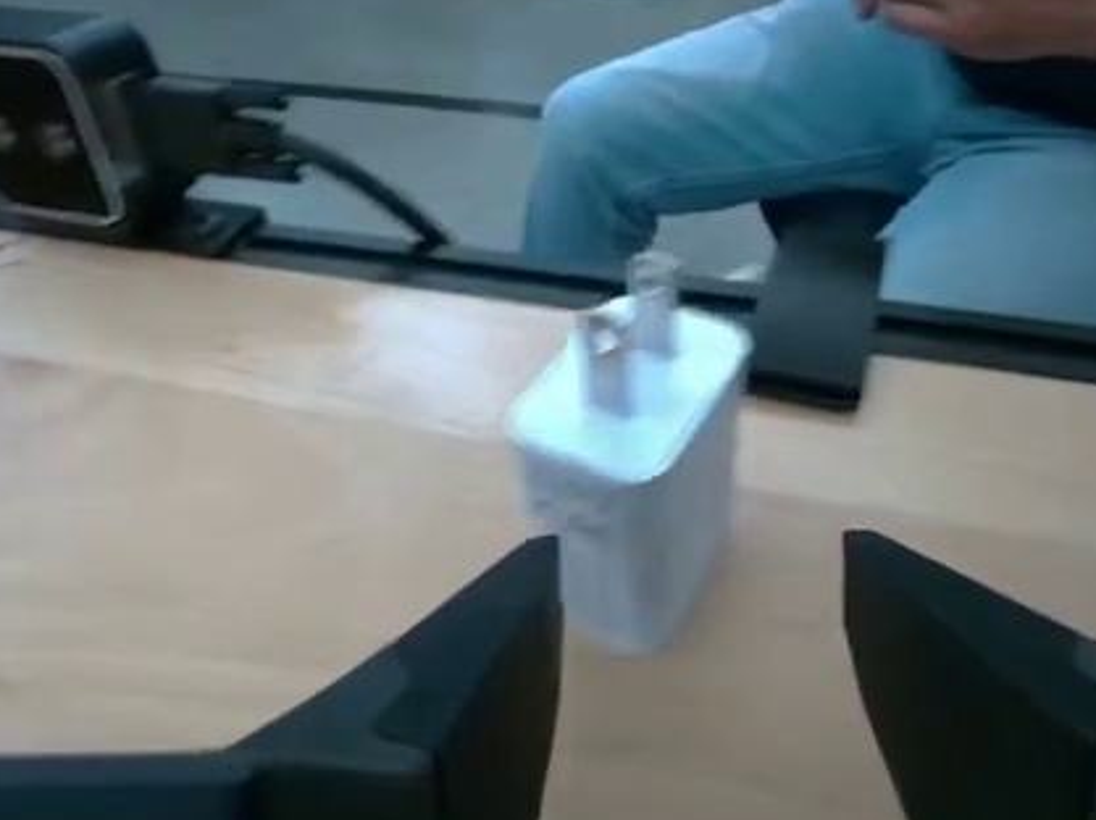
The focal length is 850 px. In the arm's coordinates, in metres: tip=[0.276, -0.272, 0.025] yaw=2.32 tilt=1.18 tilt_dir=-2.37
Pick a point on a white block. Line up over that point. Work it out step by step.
White block: pixel (629, 487)
Going straight down, the gripper lands at: (693, 688)
Offset right in the image ≈ -0.008 m
Offset up in the image ≈ 0.005 m
Image right, in the arm's axes = (cos(yaw), sin(yaw)) = (cos(2.32), sin(2.32)) = (-0.681, 0.732)
Image up, in the arm's axes = (-sin(yaw), cos(yaw)) = (-0.732, -0.681)
Move = offset right × image right + offset up × image up = -0.008 × (-0.681, 0.732) + 0.005 × (-0.732, -0.681) = (0.002, -0.009) m
New position = tip + move = (0.276, -0.272) + (0.002, -0.009) = (0.278, -0.281) m
Distance to move = √(0.002² + (-0.009)²) = 0.009 m
Already lined up (within 0.02 m)? 0.009 < 0.02, so yes
